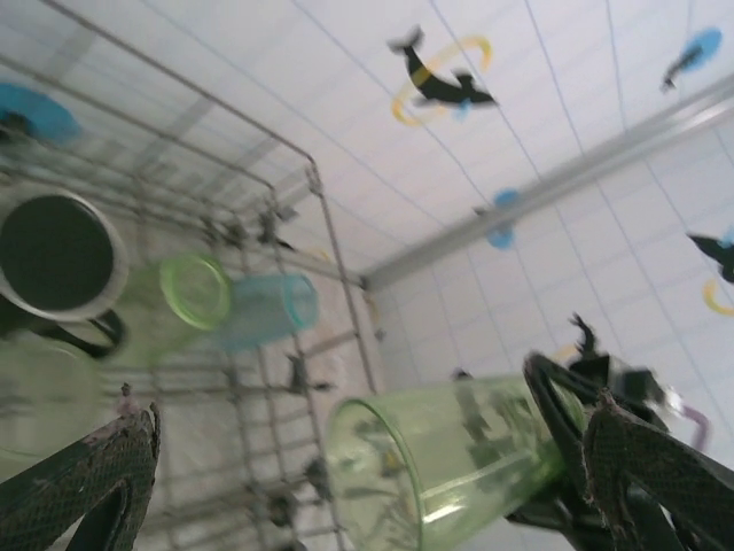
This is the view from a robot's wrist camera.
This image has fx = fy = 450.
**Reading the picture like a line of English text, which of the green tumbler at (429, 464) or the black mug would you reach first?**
the black mug

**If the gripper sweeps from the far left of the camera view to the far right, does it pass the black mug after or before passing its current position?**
before

